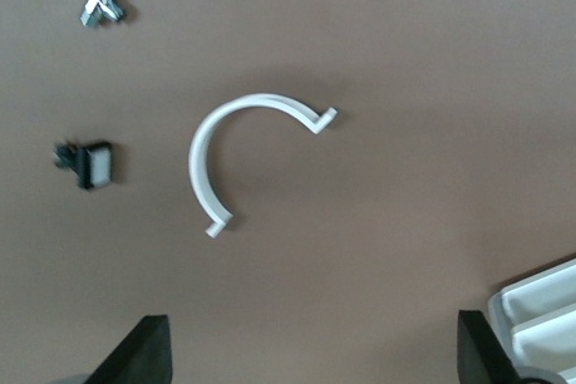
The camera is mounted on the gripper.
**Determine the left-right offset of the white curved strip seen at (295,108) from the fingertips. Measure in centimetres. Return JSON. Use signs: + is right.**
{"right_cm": -4.3}

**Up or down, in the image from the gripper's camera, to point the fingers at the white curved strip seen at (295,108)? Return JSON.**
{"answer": "up"}

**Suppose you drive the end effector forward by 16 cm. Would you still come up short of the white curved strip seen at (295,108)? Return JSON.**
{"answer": true}

